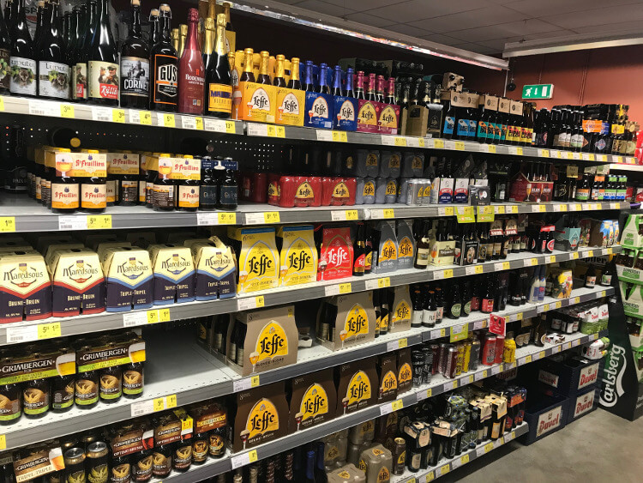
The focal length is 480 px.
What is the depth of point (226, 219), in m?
2.07
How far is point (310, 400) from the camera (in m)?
2.59
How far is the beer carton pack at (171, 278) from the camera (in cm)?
202.5
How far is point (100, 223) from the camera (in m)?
1.77
